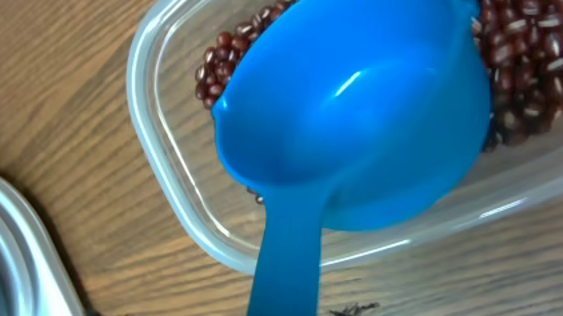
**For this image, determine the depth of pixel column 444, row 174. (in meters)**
0.127 m from the camera.

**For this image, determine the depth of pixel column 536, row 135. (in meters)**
0.150 m from the camera.

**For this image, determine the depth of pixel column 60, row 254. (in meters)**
0.291 m from the camera.

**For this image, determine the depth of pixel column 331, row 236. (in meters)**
0.157 m from the camera.

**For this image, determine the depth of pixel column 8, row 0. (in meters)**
0.265 m from the camera.

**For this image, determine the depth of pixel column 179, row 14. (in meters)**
0.156 m from the camera.

